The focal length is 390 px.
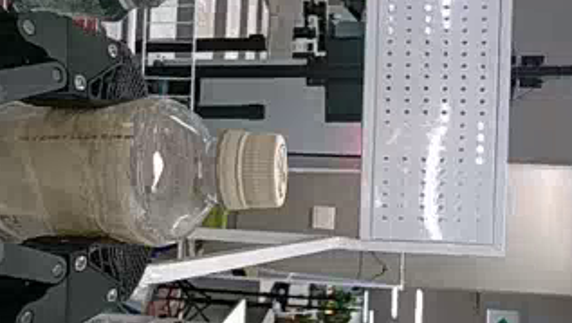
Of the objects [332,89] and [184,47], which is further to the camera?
[184,47]

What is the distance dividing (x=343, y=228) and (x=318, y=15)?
25.462 ft

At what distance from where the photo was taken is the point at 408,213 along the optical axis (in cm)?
52.6

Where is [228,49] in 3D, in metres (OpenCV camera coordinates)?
(-0.263, -0.509, 1.793)

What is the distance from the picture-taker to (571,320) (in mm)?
2291

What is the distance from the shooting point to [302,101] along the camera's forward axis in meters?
2.27

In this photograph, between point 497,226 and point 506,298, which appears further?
point 506,298

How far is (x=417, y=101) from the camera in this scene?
0.53m

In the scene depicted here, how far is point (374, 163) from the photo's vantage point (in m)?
0.53

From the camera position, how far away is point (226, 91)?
2.35 meters

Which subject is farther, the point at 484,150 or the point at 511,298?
the point at 511,298

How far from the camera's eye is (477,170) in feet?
1.70

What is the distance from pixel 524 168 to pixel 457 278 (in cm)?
68.1

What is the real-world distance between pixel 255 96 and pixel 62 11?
6.463ft

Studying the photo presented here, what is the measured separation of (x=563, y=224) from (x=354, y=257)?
1.09m

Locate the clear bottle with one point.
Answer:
[92, 172]

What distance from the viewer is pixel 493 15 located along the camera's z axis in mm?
530

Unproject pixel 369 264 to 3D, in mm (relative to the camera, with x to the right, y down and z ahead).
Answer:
(445, 553, 2090)
